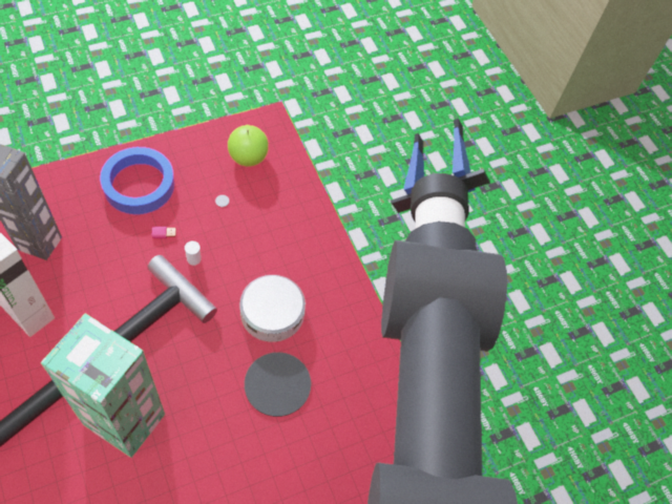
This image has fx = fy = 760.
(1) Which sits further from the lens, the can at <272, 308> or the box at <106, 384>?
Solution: the can
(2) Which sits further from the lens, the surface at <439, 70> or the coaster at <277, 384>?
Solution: the surface at <439, 70>
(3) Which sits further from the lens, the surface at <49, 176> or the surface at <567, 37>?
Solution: the surface at <567, 37>
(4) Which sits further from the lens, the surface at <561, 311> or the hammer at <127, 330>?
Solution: the surface at <561, 311>
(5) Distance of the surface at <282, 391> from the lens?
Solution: 37.8 inches
